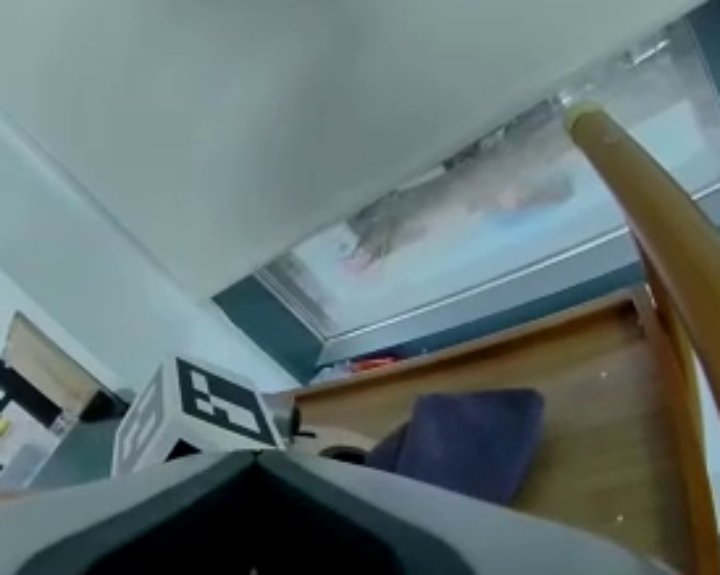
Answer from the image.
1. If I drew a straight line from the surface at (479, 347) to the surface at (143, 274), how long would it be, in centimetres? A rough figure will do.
It's about 62 cm.
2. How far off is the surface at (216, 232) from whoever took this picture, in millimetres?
598 mm from the camera.
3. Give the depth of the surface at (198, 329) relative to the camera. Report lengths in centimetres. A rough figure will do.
I'd say 75 cm.
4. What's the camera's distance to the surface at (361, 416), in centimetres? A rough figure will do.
Estimated at 39 cm.
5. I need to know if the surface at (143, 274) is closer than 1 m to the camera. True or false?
True
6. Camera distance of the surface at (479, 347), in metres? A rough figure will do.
The depth is 0.35 m.
